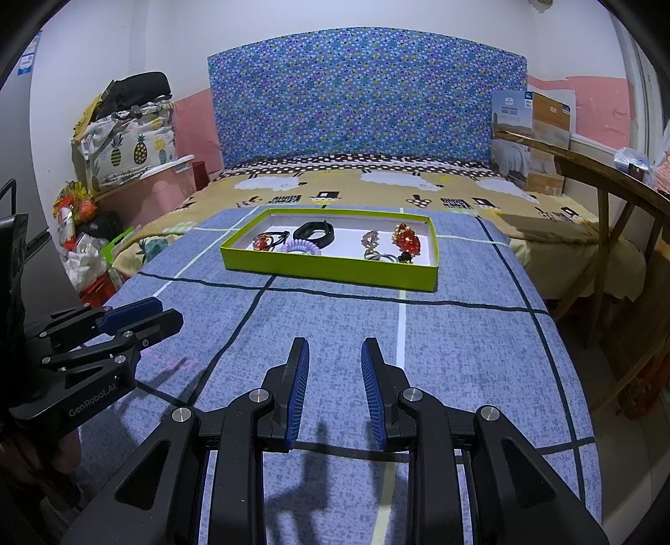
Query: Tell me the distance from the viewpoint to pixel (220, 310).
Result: 26.6cm.
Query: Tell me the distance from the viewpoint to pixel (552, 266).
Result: 51.5cm.
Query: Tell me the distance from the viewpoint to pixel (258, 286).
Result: 29.8cm.
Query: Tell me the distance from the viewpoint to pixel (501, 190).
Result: 88.7cm.
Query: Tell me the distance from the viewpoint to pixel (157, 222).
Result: 72.4cm.
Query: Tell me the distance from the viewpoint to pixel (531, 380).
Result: 16.2cm.
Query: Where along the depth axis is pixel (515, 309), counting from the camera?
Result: 23.5cm.
